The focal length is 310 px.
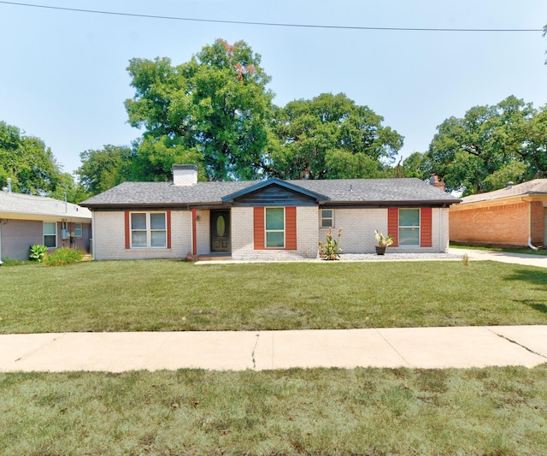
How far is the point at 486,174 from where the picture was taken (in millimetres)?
33406

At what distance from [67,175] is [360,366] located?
157 feet

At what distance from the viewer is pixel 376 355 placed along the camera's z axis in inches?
155

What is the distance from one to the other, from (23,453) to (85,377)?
1.18 meters

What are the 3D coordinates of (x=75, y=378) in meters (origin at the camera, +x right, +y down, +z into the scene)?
(-2.13, 1.62, 3.38)

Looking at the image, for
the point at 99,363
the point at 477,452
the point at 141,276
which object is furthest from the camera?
the point at 141,276

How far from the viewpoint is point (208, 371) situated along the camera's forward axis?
3518mm

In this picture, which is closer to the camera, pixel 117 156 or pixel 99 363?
pixel 99 363

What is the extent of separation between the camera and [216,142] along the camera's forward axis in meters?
30.9

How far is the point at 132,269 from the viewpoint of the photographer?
1188 cm

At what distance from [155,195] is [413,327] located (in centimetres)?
1468

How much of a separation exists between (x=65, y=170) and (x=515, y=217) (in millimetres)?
49822

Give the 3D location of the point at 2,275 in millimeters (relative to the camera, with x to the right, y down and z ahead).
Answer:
(-9197, 1622, 10617)

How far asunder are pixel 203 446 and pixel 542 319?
582 centimetres

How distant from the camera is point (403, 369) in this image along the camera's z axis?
11.5ft

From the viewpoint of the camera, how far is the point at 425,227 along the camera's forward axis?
15.7 m

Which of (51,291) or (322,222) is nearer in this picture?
(51,291)

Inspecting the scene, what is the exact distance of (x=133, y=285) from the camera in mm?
8570

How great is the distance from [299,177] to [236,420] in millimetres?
32544

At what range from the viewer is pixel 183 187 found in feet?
59.7

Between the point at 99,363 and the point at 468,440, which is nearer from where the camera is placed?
the point at 468,440

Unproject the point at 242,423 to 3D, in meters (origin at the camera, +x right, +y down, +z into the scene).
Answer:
(-0.25, 1.58, 2.54)

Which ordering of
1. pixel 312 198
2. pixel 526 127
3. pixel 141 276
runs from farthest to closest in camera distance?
pixel 526 127 > pixel 312 198 > pixel 141 276
